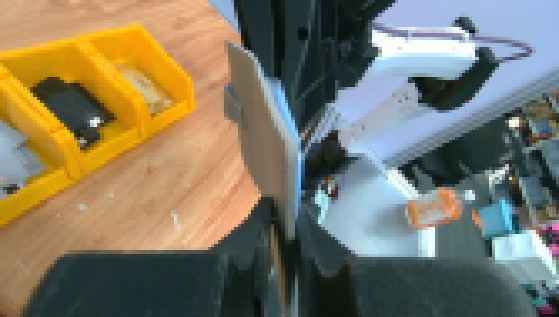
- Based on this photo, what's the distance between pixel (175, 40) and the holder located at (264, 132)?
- The direct distance between pixel (175, 40) and the holder located at (264, 132) works out to 65.9 centimetres.
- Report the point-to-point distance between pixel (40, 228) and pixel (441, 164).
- Measured point to point, pixel (40, 228) and pixel (441, 164) are 266.6 centimetres apart.
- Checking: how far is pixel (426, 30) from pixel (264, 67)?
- Taking depth into account, pixel (426, 30) and pixel (264, 67) are 30.6 centimetres apart.
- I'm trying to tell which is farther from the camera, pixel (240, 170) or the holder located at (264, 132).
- Of pixel (240, 170) and the holder located at (264, 132), the one farther from the camera is pixel (240, 170).
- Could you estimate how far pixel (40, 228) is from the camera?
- The camera sees pixel (40, 228) at a depth of 37.1 centimetres.
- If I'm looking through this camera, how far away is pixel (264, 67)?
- Pixel (264, 67) sits 18.9 centimetres from the camera.
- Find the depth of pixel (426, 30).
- The image puts pixel (426, 30) at a depth of 38.3 centimetres.
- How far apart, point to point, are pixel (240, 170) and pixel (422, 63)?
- From pixel (240, 170) to pixel (422, 63) it is 39.5 centimetres.
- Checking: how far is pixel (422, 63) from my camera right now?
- Along the camera's viewing axis, pixel (422, 63) is 38.1 centimetres out.
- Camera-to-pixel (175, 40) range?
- The camera is separated from pixel (175, 40) by 66.9 centimetres.
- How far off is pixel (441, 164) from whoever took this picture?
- Seen from the camera, pixel (441, 164) lies at a depth of 244.0 centimetres.
